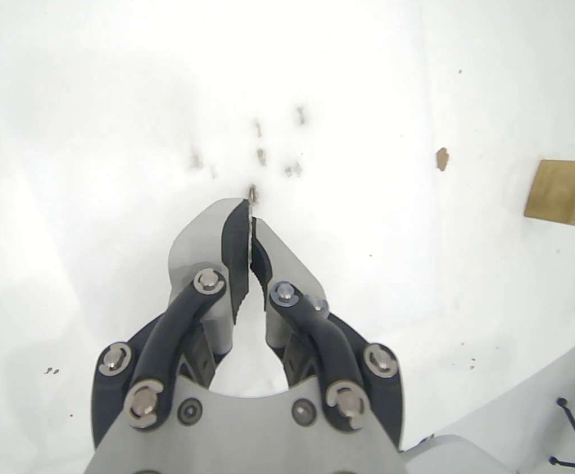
1. Give the range difference of the spot at (44,408) relative to the spot at (7,36). [centimetres] A rough figure will do.
4cm.
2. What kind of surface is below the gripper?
It is a bright white, mostly bare surface with some small marks and specks.
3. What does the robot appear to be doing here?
The gripper seems to be holding something thin between its fingertips, though the exact task isn't clear.
4. The spot at (460,382) is how far from the camera? [centimetres] A rough figure will do.
25cm.
5. 30cm: is the point at (251,234) farther than that from the camera?
No.
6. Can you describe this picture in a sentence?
A two-fingered gripper with black linkages and grey fingers is seen from above, nearly closed over a bright white surface with a few dark smudges and a gold-coloured object at the right edge.
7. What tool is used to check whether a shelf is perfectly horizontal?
A spirit level
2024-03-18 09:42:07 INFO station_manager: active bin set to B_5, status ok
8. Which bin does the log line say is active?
The active bin is B_5.
